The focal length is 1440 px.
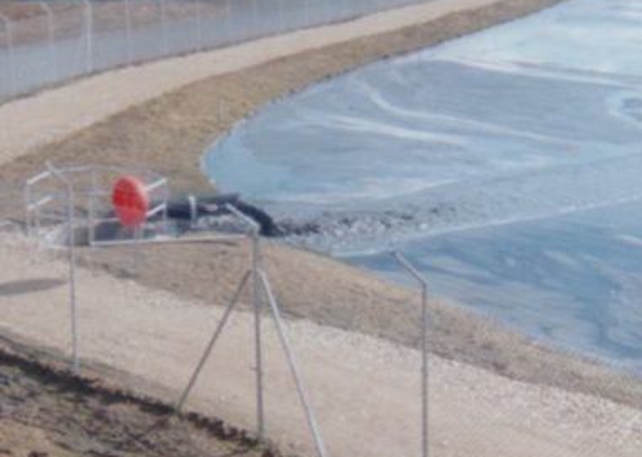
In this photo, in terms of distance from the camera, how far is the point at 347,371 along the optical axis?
17.1 metres

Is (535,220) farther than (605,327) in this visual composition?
Yes

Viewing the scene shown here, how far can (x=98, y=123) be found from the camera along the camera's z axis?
35.0 m

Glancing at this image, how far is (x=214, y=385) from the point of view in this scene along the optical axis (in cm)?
1618

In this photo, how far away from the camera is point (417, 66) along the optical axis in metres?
55.0

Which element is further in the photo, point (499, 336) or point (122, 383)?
point (499, 336)

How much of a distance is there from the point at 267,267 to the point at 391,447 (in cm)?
882

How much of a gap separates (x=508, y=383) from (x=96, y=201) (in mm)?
12603

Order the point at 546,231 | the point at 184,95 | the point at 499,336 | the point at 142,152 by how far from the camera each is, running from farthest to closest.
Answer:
1. the point at 184,95
2. the point at 142,152
3. the point at 546,231
4. the point at 499,336

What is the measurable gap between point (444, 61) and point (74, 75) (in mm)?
17488

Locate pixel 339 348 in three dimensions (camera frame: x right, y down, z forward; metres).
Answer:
(0.24, 1.52, 18.24)

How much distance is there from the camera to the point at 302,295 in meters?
21.4

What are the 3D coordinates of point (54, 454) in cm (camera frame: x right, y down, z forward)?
(-263, 223, 1429)

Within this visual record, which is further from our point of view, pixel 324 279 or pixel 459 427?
pixel 324 279

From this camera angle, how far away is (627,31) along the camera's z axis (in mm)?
68911

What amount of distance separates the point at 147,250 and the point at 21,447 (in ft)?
30.1

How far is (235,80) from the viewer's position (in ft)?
149

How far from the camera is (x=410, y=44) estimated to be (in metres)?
60.4

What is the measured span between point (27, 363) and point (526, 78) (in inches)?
1431

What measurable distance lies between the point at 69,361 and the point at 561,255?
1159 cm

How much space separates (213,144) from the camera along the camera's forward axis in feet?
122

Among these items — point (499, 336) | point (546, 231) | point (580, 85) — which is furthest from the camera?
point (580, 85)

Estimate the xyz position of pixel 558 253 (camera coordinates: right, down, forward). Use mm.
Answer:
(4312, 459, 25982)
